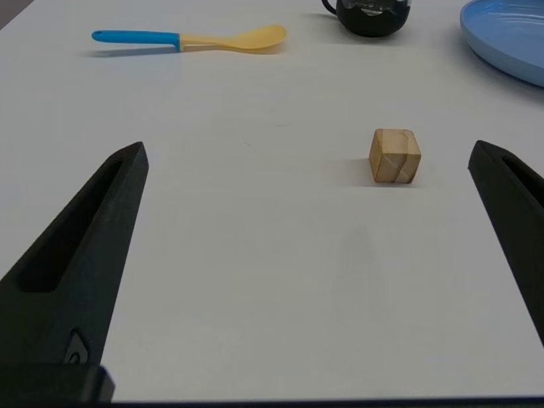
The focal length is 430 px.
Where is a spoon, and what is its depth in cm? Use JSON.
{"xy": [265, 36], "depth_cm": 41.3}
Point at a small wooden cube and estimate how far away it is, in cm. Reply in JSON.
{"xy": [395, 151], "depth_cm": 26.4}
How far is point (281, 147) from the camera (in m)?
0.299
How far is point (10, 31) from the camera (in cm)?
42.1
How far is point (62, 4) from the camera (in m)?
0.476
